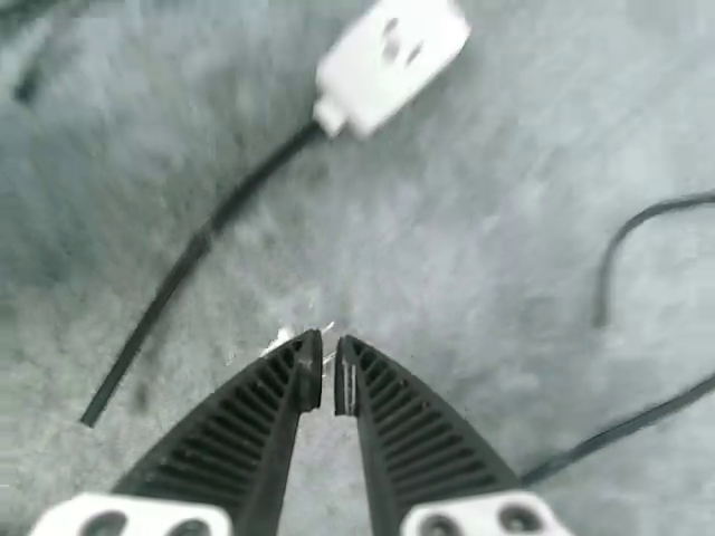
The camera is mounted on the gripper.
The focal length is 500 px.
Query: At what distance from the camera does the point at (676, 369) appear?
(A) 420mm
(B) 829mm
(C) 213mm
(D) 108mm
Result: C
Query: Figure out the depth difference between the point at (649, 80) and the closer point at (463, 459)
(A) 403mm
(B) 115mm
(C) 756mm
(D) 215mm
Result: B
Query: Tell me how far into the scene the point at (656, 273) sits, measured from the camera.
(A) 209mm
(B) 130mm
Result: A
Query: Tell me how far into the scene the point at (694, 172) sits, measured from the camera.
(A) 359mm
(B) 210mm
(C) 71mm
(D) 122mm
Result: B
